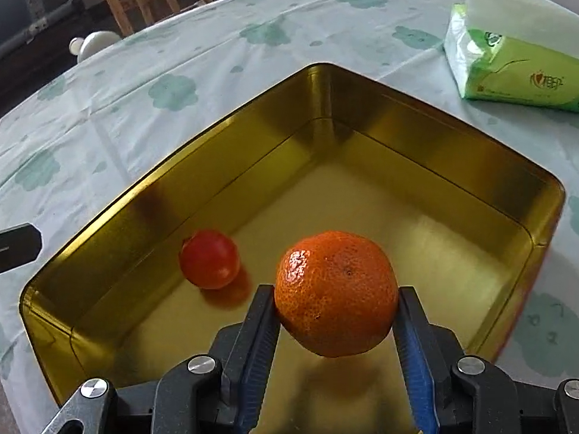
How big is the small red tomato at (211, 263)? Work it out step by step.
True size ≈ 3.0 cm
Edge pixels: (192, 235), (226, 285)
Size in the image = √((226 − 192)² + (285 − 235)²) = 60 px
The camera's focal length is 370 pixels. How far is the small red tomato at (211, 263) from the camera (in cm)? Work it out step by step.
Depth = focal length × true size ÷ size in the image = 370 × 3.0 ÷ 60 = 18.5 cm
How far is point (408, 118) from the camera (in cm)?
21.4
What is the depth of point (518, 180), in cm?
18.4
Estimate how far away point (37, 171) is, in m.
0.246
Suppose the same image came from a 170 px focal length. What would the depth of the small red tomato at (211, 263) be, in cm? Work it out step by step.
Depth = focal length × true size ÷ size in the image = 170 × 3.0 ÷ 60 = 8.5 cm
